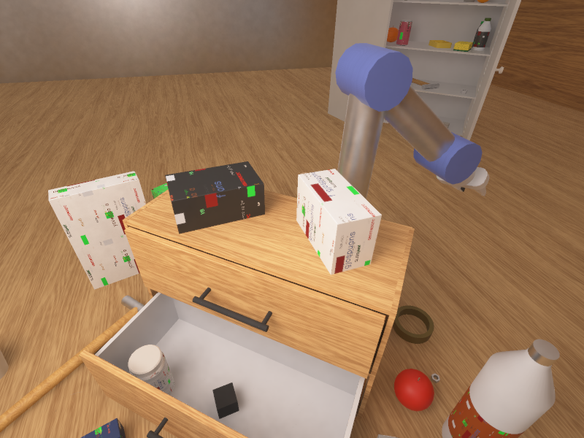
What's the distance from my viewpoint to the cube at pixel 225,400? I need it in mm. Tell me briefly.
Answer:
The depth of the cube at pixel 225,400 is 611 mm.
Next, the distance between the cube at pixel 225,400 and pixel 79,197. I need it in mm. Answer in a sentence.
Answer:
A string stretched from the cube at pixel 225,400 to pixel 79,197 would measure 562 mm.
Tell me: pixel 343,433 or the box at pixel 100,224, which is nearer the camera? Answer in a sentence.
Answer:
Comparing pixel 343,433 and the box at pixel 100,224, the smaller distance from the camera belongs to pixel 343,433.
